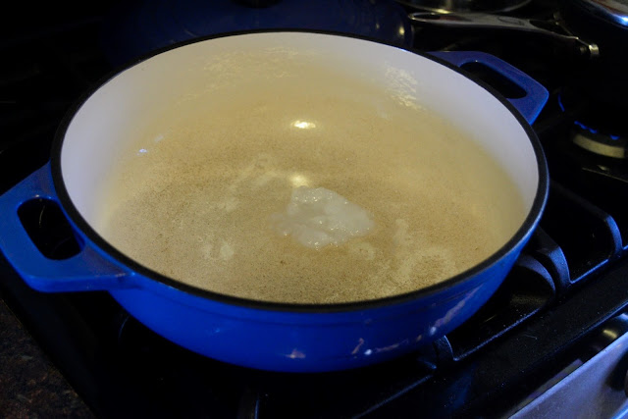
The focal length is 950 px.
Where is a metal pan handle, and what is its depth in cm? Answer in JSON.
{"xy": [508, 26], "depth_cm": 75.6}
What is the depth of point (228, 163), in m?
0.74
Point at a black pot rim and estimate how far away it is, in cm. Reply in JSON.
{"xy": [298, 307], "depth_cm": 49.5}
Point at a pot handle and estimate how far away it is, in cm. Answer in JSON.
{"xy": [508, 73], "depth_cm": 69.1}
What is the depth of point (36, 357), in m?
0.57
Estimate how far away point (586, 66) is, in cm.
74.7
